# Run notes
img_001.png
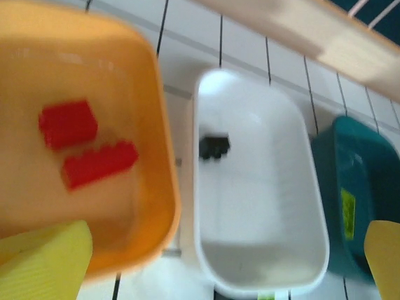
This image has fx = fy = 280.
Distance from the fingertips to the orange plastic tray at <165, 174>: 0.17 metres.
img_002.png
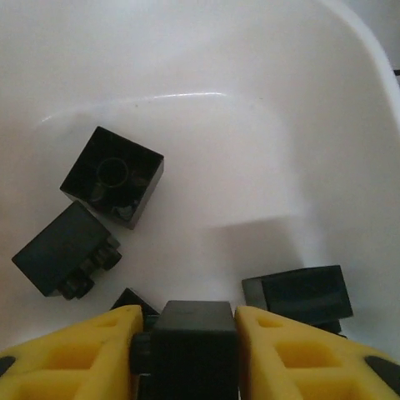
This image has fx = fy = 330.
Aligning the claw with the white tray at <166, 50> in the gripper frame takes 0.01 metres to the left and 0.07 metres up.
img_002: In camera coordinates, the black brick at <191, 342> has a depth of 0.07 metres.
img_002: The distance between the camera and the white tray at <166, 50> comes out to 0.14 metres.
